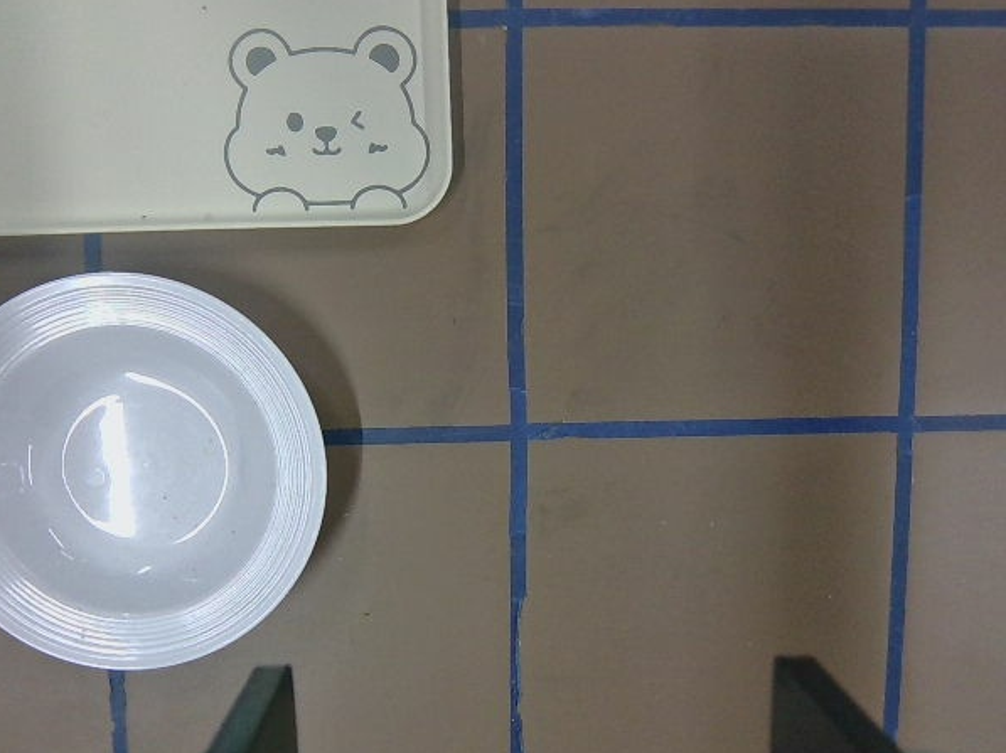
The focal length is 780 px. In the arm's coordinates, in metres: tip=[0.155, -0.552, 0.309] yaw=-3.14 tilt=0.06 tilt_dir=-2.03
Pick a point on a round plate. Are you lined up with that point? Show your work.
Round plate: at (127, 447)
Where the gripper would land: (478, 473)
Error right in the image ≈ -0.204 m
Error up in the image ≈ 0.021 m
Image right, in the arm's axes = (cos(yaw), sin(yaw)) = (cos(-3.14), sin(-3.14)) = (-1.000, -0.002)
Image up, in the arm's axes = (-sin(yaw), cos(yaw)) = (0.002, -1.000)
Move = error right × image right + error up × image up = -0.204 × (-1.000, -0.002) + 0.021 × (0.002, -1.000) = (0.204, -0.021) m
New position = tip + move = (0.155, -0.552) + (0.204, -0.021) = (0.359, -0.573) m
Length of the move = √(0.204² + (-0.021)²) = 0.205 m
Lined up (within 0.02 m)? 0.205 ≥ 0.02, so no
